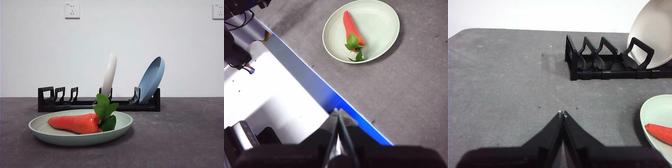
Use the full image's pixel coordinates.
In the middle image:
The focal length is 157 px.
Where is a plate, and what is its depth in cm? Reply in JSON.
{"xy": [378, 21], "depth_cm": 42.9}
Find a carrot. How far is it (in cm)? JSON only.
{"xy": [350, 25], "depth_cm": 41.8}
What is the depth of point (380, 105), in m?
0.35
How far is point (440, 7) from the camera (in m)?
0.39
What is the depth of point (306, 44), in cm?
47.1
